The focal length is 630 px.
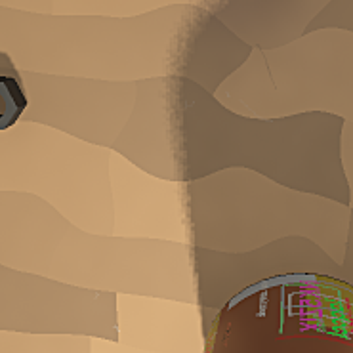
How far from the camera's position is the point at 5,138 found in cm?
23.2

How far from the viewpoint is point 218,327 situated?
0.729 ft

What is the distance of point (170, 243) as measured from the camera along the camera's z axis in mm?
234

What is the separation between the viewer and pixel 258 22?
203 millimetres
